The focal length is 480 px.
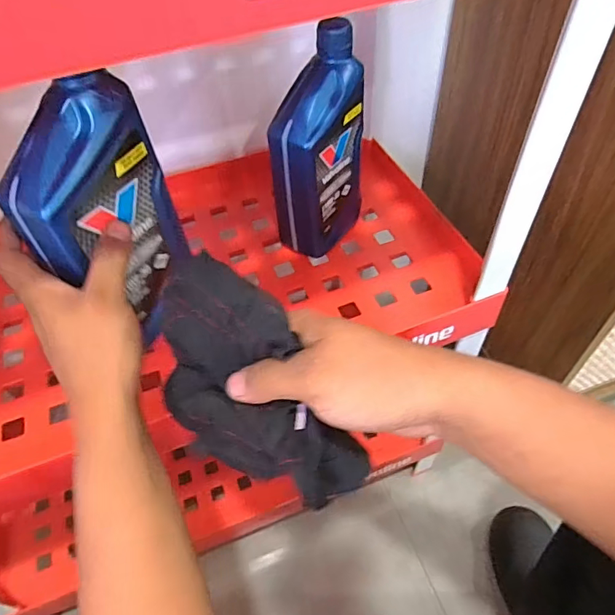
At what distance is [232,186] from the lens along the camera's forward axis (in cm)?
65.4

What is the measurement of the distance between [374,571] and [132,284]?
0.633 meters

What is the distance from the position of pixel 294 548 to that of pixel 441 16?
0.814 m

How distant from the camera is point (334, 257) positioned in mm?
577

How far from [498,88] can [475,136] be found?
7.9cm

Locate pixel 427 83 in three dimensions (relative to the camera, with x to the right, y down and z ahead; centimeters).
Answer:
(18.0, -33.8, 72.0)

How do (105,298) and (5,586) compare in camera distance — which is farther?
(5,586)

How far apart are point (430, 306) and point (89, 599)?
1.273ft

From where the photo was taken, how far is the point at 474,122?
2.182ft

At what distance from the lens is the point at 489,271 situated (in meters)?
0.455

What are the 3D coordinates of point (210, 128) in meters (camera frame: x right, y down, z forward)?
(-0.128, -0.236, 0.629)

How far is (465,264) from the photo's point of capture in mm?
549

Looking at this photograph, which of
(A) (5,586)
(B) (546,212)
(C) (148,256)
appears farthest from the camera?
(A) (5,586)

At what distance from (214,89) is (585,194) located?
1.466 ft

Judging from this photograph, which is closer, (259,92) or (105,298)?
(105,298)

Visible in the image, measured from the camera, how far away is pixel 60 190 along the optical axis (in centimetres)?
30.3

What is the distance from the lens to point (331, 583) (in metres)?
0.748

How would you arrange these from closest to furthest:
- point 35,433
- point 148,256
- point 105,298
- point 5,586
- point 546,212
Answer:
point 105,298 → point 148,256 → point 35,433 → point 546,212 → point 5,586

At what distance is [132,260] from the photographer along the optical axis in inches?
14.52

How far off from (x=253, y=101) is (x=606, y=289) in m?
0.481

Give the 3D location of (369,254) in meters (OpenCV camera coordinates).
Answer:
(0.075, -0.064, 0.578)

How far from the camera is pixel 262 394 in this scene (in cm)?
27.4

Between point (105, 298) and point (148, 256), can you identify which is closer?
point (105, 298)
